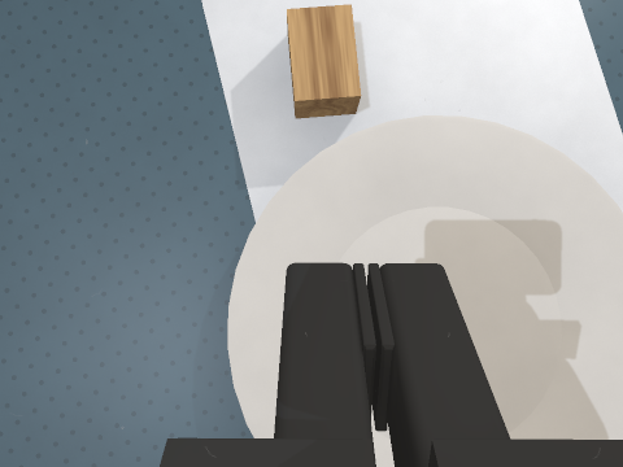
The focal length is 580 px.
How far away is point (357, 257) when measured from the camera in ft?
1.148

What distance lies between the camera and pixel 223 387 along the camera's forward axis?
343 mm

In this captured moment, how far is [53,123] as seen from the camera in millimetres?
361

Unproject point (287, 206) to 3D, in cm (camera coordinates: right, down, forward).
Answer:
(-1.4, -1.6, 34.0)

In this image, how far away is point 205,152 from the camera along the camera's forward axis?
361 mm

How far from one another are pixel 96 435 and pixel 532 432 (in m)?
0.255

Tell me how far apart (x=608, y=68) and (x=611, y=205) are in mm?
97

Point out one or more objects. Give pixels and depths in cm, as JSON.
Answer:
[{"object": "block", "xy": [323, 61], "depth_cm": 33.6}, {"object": "plate", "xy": [501, 256], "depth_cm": 35.2}]

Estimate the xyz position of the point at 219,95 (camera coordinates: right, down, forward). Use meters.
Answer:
(-0.058, -0.088, 0.365)

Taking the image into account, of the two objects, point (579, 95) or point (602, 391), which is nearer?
point (602, 391)

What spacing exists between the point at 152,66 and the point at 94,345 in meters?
0.177

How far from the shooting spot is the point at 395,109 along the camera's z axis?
366 mm

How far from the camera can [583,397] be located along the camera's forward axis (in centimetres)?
33.7

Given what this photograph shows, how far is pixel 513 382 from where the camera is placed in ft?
1.124

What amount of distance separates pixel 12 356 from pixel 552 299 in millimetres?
325

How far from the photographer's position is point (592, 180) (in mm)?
344
